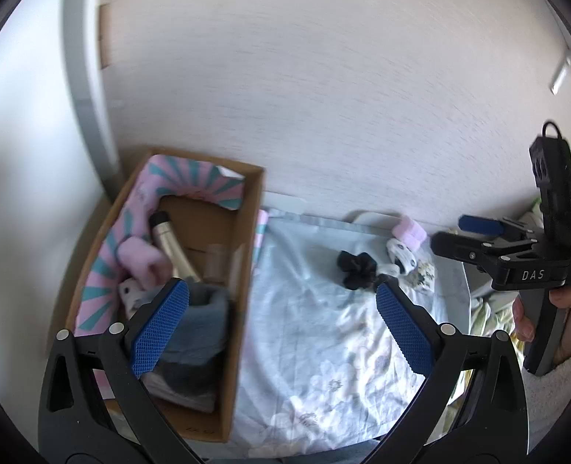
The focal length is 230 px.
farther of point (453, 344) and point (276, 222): point (276, 222)
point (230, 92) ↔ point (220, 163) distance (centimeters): 10
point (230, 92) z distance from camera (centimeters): 21
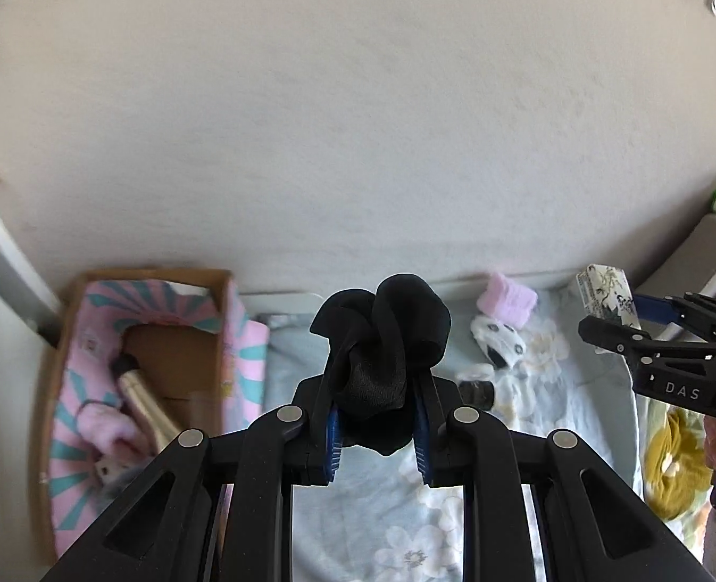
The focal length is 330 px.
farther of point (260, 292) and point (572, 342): point (572, 342)
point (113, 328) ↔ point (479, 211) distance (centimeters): 39
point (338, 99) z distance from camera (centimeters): 17
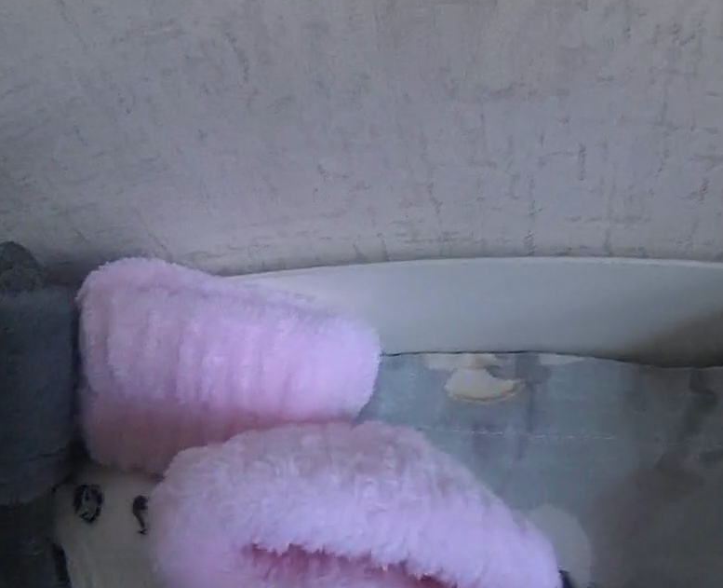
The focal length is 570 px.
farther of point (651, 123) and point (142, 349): point (142, 349)
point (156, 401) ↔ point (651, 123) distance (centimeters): 11
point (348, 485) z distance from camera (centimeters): 9
